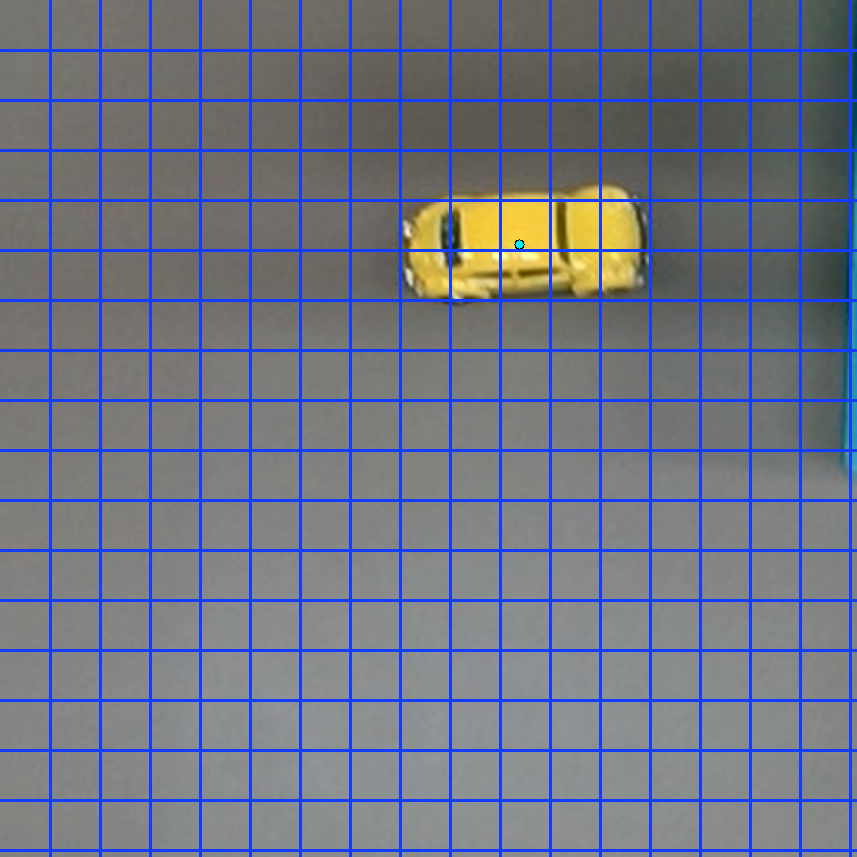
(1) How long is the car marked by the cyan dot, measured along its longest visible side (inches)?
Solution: 4.2
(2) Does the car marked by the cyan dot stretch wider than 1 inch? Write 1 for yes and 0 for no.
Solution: 1
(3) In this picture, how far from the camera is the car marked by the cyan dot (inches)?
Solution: 21.1
